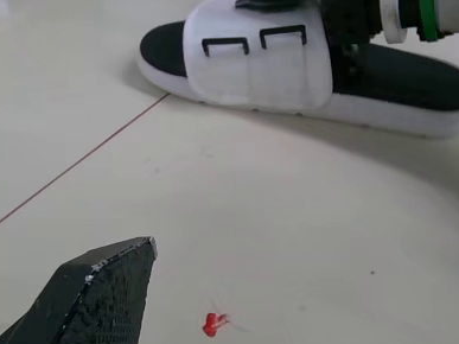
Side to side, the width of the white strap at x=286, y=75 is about 6 centimetres.
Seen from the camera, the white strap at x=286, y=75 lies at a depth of 33 centimetres.
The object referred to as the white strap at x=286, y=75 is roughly 10 centimetres long.
